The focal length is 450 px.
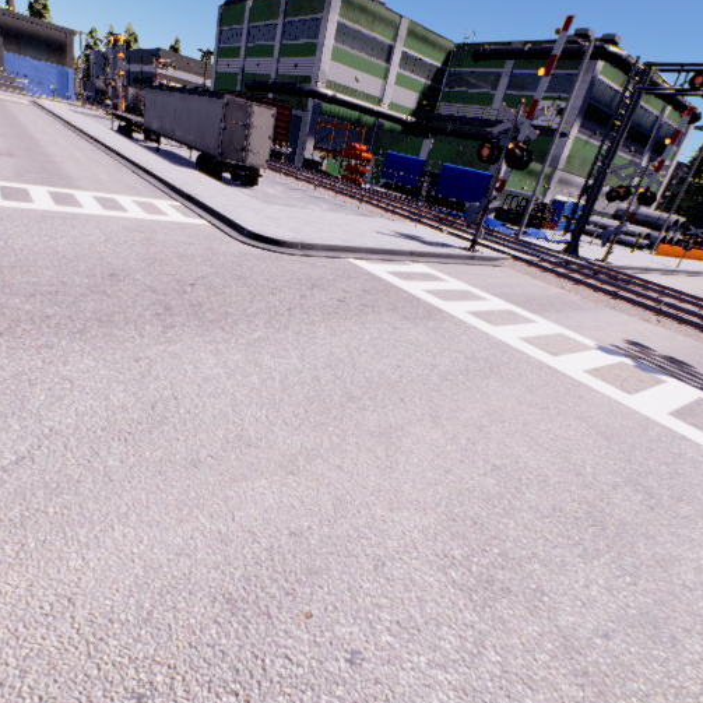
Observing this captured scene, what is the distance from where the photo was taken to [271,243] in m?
11.4

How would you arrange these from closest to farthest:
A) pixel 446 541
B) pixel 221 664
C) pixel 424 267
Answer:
pixel 221 664, pixel 446 541, pixel 424 267

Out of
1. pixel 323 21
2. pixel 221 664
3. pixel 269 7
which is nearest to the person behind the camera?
pixel 221 664

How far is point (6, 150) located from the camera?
16046 mm

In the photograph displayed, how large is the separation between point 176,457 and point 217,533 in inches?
35.0

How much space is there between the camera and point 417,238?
17.1m

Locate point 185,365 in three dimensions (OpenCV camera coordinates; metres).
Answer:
(-1.97, 0.16, 5.22)

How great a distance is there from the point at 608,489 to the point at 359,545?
3.11 metres

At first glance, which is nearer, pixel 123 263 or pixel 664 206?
pixel 123 263

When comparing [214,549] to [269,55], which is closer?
[214,549]

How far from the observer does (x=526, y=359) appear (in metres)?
8.18

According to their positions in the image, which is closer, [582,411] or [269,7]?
[582,411]

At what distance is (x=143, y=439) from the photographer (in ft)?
12.8

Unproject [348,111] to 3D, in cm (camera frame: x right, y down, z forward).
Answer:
(-34, -2348, 4327)

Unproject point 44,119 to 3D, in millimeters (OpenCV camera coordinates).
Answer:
(-22764, -17153, 31864)

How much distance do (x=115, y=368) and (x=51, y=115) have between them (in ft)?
143

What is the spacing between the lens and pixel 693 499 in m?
5.21

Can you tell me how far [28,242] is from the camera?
305 inches

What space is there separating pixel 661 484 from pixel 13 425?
22.0 feet

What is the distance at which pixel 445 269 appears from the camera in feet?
46.6

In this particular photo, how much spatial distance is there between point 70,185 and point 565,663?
15.7 metres

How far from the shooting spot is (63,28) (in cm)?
6968

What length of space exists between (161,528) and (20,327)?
11.7 feet
